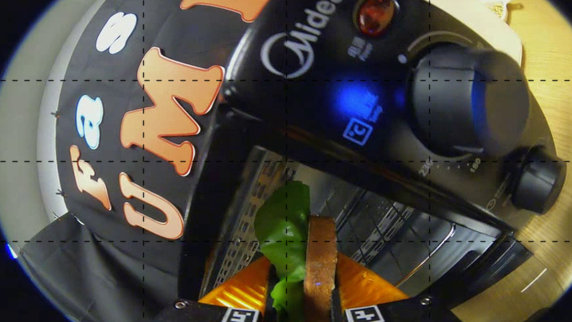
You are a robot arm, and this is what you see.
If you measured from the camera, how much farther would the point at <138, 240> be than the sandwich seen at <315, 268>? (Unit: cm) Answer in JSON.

{"value_cm": 63.7}

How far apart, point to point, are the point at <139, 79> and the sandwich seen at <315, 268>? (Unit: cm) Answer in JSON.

{"value_cm": 70.0}

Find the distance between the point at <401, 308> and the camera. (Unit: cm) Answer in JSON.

{"value_cm": 5.8}

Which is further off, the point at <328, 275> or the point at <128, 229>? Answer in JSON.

{"value": "point at <128, 229>"}

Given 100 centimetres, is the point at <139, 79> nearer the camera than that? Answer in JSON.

{"value": true}

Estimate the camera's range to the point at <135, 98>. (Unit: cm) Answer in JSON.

{"value_cm": 52.0}

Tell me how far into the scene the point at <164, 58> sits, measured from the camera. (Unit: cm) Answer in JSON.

{"value_cm": 47.3}

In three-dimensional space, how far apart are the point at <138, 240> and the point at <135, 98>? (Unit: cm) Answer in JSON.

{"value_cm": 67.2}

